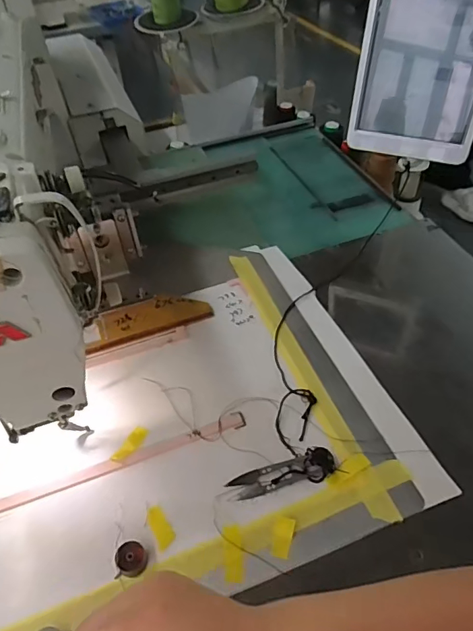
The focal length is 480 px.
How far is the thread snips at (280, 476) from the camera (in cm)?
44.3
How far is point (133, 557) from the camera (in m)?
0.39
